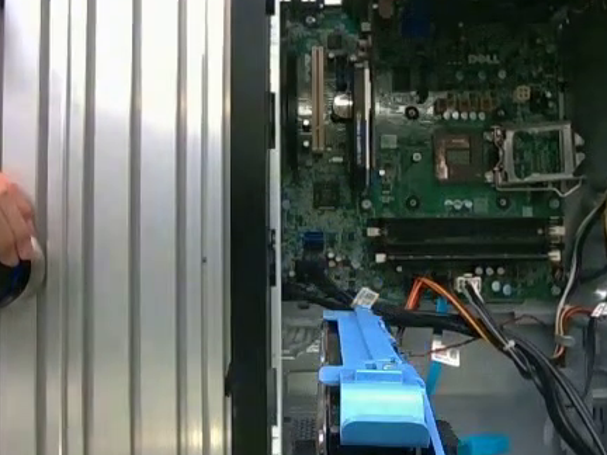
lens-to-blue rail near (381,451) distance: 0.113 m
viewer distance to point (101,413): 0.476 m
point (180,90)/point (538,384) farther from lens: point (180,90)
